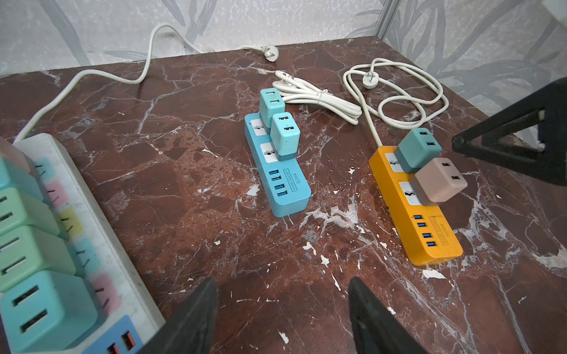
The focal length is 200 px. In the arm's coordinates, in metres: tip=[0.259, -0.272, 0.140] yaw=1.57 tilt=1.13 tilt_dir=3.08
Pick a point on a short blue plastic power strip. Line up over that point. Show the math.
Short blue plastic power strip: at (284, 182)
Spot straight below the gripper: (264, 315)
Error right in the picture ≈ 0.016 m
Error up in the picture ≈ 0.130 m
Picture right, in the arm's axes = (cos(yaw), sin(yaw)) = (cos(1.57), sin(1.57)) = (0.001, 1.000)
Picture up, in the arm's axes = (-sin(yaw), cos(yaw)) = (-1.000, 0.001)
Move = error right * picture right + error up * picture up = 0.016 * (0.001, 1.000) + 0.130 * (-1.000, 0.001) = (-0.130, 0.016) m
Goal = tip + move = (0.259, -0.272) + (-0.130, 0.016) = (0.129, -0.256) m
Distance to move = sqrt((-0.130)^2 + 0.016^2) = 0.131 m
Already lined up (within 0.02 m)? 0.131 >= 0.02, so no
